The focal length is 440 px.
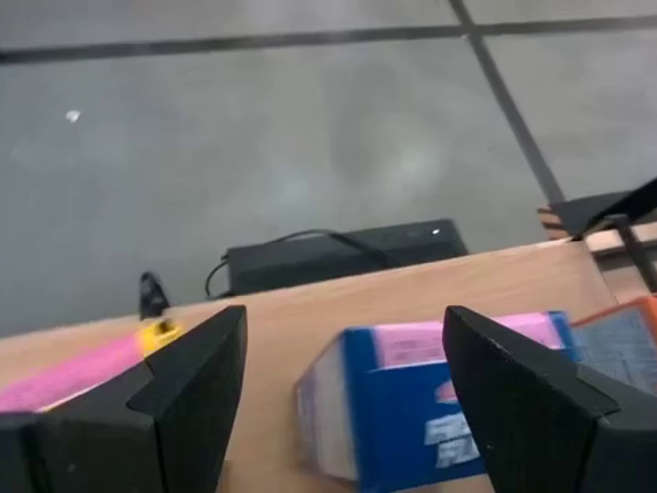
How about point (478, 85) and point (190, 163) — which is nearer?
point (190, 163)

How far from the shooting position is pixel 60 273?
47.76 inches

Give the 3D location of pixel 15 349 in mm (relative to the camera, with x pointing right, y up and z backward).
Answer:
(-157, -52, -214)

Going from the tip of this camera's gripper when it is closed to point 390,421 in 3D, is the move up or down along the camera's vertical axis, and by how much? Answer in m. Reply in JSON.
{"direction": "down", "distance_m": 0.025}

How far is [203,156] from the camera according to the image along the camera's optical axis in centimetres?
145.4

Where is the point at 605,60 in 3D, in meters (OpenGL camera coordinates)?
(1.250, 0.838, -2.042)

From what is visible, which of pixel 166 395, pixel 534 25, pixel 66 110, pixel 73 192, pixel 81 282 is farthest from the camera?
pixel 534 25

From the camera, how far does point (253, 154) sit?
1495 millimetres

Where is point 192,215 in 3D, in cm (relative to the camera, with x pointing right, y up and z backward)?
(-42.2, 9.5, -135.7)

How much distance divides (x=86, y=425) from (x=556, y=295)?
287 millimetres

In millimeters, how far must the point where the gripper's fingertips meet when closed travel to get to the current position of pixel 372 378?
18

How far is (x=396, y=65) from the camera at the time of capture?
5.872ft

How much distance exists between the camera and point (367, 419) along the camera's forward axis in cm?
11.4

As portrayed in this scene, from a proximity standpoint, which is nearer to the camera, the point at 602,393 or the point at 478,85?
the point at 602,393

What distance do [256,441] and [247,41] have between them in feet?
5.788

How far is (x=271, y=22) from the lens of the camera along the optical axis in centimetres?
177.6

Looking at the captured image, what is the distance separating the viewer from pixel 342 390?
12.5 centimetres

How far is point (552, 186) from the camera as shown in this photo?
1661 mm

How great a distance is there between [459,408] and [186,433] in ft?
0.251

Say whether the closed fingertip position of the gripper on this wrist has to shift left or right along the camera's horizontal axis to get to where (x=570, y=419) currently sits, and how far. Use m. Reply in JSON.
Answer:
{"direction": "right", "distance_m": 0.028}

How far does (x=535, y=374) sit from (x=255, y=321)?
186mm

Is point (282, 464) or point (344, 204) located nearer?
point (282, 464)

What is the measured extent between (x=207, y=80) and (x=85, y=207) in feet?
2.094

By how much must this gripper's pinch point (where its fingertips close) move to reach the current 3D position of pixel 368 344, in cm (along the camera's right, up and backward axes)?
(0.5, -0.7, -1.2)

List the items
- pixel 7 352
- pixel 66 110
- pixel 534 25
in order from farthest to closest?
pixel 534 25, pixel 66 110, pixel 7 352

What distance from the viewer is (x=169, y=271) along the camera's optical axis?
4.162ft

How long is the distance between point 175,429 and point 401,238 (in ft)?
2.171
